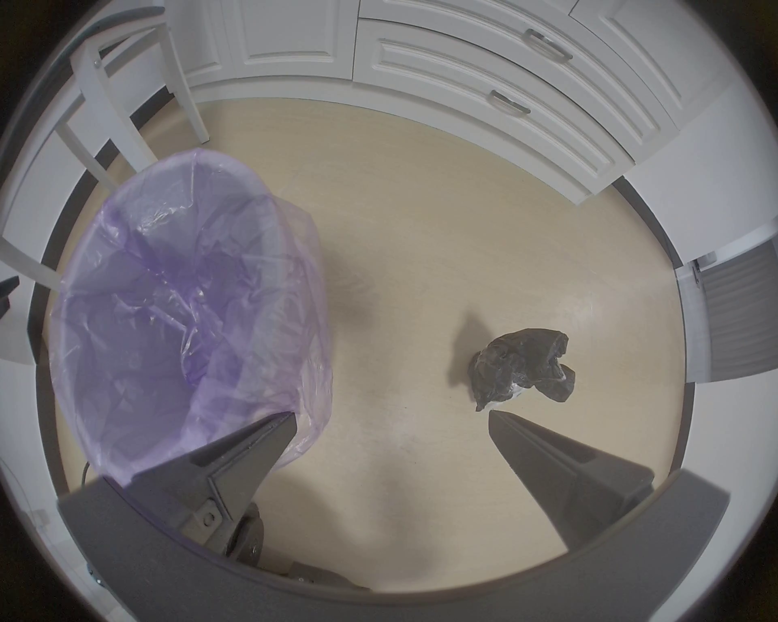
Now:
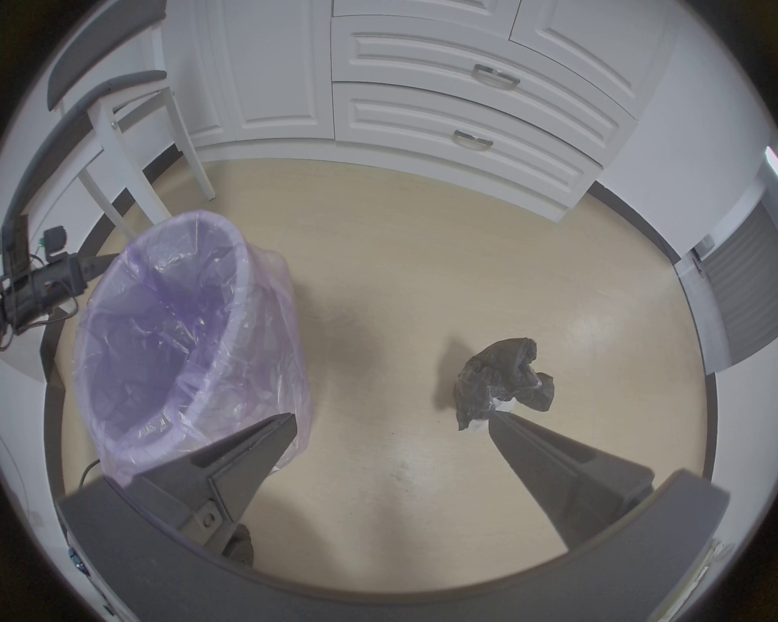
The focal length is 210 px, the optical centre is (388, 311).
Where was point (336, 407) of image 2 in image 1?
[348, 380]
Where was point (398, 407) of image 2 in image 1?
[412, 381]
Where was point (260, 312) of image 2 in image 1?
[297, 297]
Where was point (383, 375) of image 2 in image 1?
[398, 348]
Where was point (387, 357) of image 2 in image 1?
[403, 329]
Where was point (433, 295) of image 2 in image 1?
[454, 265]
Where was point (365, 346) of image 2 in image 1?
[381, 316]
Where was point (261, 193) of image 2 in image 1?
[263, 136]
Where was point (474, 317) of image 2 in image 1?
[492, 293]
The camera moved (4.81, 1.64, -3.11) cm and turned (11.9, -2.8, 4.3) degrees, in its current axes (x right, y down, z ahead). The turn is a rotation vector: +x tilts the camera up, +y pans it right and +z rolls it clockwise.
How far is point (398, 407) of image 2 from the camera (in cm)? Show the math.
In image 1: (412, 381)
Lens distortion: small
Without the rotation = (412, 381) rotated by (-11.9, 2.8, -4.3) degrees = (433, 432)
Parallax in x = 433 - 398 = 35 px
Pixels from centre = 433 - 388 = 45 px
Depth = (focal length * move right - pixels from centre * move ahead) / parallax = (210 * 4.81 - 45 * (-3.11)) / 35 = (1010.1 - (-139.95)) / 35 = 1150.05 / 35 = 32.9 cm
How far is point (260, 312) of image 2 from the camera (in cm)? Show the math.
In image 1: (297, 297)
Lens distortion: too large to triangulate
Depth by eye ~ 13.0 cm
